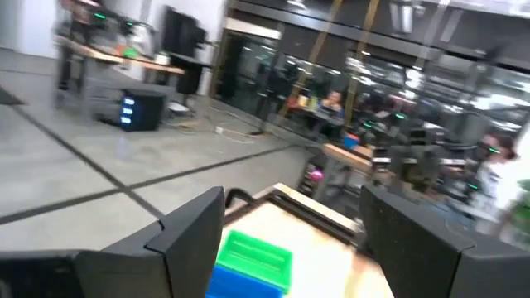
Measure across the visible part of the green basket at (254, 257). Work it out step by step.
Actual size ≈ 14.9 cm
Opposite edges: (224, 245), (291, 273)
Apparent size = √((291 − 224)² + (273 − 245)²) = 73 px
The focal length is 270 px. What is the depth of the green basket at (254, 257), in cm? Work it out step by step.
Distance from the camera = focal length × actual size / apparent size = 270 × 14.9 / 73 = 55.1 cm
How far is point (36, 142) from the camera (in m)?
2.377
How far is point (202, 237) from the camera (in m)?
0.080
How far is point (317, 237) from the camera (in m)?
0.805
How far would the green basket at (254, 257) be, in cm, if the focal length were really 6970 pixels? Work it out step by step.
Distance from the camera = focal length × actual size / apparent size = 6970 × 14.9 / 73 = 1422.6 cm
